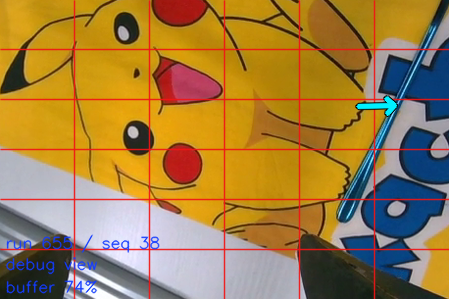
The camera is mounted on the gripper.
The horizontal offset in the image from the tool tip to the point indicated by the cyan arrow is 123 millimetres right.
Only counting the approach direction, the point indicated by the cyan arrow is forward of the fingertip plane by 101 millimetres.
